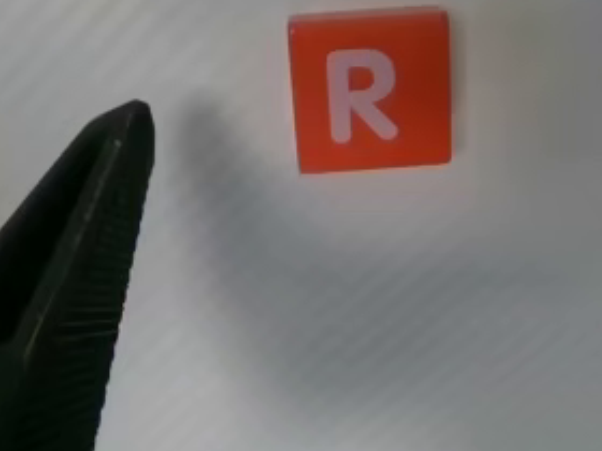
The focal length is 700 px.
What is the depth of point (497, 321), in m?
0.16
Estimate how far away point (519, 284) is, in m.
0.16
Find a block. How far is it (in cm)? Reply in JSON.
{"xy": [366, 56], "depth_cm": 12.7}
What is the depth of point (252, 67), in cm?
14.2
